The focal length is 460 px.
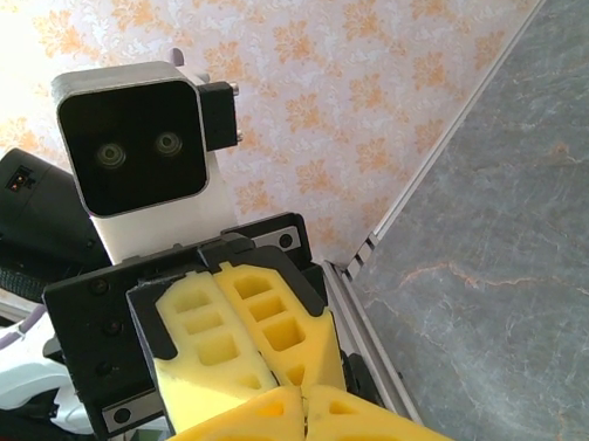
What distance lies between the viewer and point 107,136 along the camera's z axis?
0.14 metres

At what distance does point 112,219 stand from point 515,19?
66.5cm

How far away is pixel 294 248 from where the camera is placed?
0.647 feet

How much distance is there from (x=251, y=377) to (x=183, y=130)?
85 mm

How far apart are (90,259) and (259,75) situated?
45.0 cm

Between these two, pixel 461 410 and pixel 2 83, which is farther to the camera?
pixel 2 83

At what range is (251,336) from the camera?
12.4 cm

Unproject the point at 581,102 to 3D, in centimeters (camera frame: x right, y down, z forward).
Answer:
(26.9, -11.1, 42.1)

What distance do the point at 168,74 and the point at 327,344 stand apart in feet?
0.32

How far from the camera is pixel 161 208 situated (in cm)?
16.7

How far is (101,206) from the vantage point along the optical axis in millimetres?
152

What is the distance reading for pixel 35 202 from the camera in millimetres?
210

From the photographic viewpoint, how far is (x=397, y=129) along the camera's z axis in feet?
2.21

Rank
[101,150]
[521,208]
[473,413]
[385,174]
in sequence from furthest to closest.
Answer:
[385,174], [521,208], [473,413], [101,150]

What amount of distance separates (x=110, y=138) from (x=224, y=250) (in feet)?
0.17

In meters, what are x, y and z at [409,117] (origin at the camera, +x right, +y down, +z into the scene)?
(0.168, -0.151, 0.671)

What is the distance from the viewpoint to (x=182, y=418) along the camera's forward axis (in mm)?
110

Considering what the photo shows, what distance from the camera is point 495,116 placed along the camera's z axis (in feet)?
1.72

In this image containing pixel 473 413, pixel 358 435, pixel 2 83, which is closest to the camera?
pixel 358 435

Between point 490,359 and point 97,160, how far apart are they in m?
0.36

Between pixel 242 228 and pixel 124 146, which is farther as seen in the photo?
pixel 242 228

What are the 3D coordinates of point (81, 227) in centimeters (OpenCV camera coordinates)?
(-10.0, 0.3, 21.8)

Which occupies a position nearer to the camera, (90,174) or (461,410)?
(90,174)
